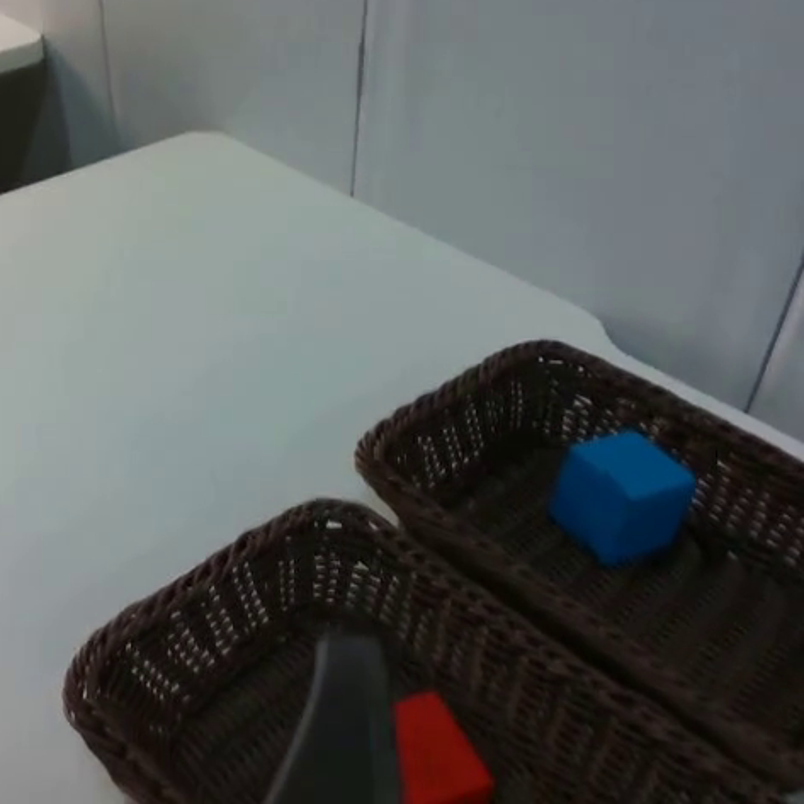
The breadth of the blue cube is about 3 inches.
The distance between the lens and the blue cube is 22 inches.
